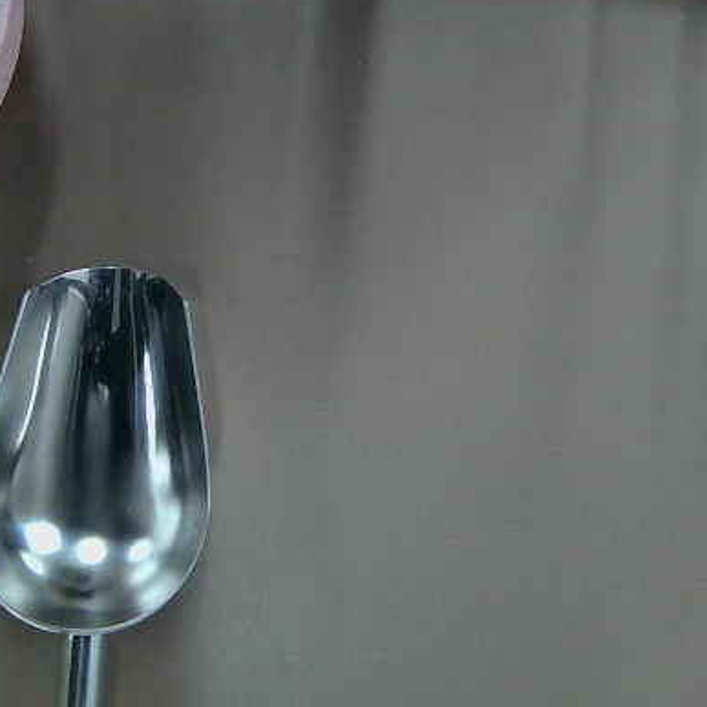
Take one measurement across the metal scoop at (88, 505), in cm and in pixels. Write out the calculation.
True span ≈ 14.9 cm
Opposite edges: (57, 631), (146, 274)
Span in the image = sqrt((146 - 57)^2 + (631 - 274)^2) = 368 px
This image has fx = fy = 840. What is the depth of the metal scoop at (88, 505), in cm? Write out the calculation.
Distance = focal length * true span / span in the image = 840 * 14.9 / 368 = 34.0 cm
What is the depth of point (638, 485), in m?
0.389
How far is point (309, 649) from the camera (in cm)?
38.5
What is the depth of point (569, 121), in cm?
38.7
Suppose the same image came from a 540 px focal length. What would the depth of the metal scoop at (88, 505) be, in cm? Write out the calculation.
Distance = focal length * true span / span in the image = 540 * 14.9 / 368 = 21.9 cm
